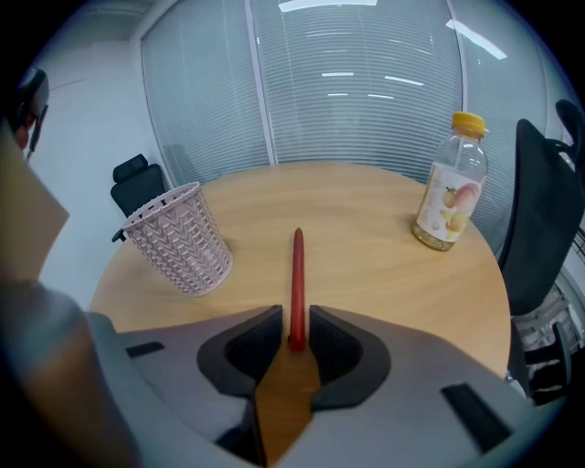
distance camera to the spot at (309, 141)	669 mm
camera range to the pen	126 mm
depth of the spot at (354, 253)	154 mm
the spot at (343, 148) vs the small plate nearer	not in the image
